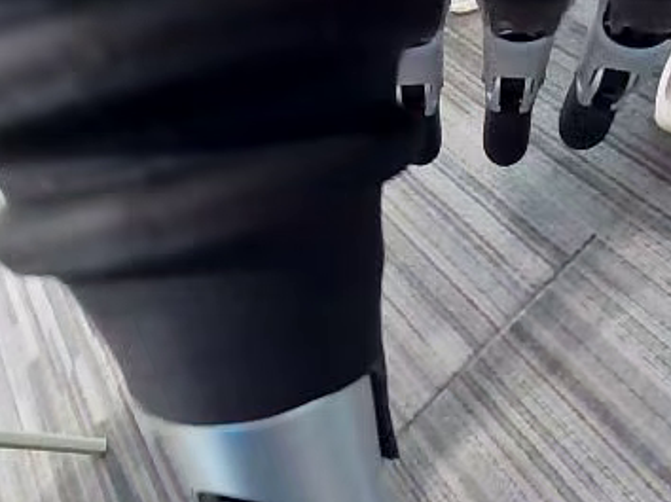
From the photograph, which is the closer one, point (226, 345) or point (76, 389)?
point (226, 345)

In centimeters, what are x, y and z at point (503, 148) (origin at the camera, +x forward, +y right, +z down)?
(18.8, 5.5, -3.4)

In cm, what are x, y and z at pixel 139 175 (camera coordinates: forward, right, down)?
(6.0, -1.9, -0.7)

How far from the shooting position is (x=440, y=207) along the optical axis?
0.658 m

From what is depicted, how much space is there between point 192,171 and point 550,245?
1.797 feet

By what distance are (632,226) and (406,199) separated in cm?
26.5

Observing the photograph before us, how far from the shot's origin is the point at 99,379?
87.4 cm

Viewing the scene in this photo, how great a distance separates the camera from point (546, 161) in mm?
598

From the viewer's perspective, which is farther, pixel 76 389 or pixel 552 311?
pixel 76 389

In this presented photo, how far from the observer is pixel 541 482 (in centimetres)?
47.4

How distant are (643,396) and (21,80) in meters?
0.506

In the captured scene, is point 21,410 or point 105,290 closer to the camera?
point 105,290

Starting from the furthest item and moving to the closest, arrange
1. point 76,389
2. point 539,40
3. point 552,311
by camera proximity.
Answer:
1. point 76,389
2. point 552,311
3. point 539,40

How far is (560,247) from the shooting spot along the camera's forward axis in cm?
55.1

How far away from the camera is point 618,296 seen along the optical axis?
0.496 m

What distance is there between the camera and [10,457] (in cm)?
95.2

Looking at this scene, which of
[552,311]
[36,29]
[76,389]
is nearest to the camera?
[36,29]

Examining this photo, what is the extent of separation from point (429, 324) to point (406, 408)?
0.300 ft

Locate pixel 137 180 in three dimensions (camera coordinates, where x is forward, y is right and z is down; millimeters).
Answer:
(60, -19, -7)

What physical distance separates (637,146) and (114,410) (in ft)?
2.416

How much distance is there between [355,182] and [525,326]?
517mm

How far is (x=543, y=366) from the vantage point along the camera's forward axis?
0.513m

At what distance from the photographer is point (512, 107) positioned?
173 millimetres
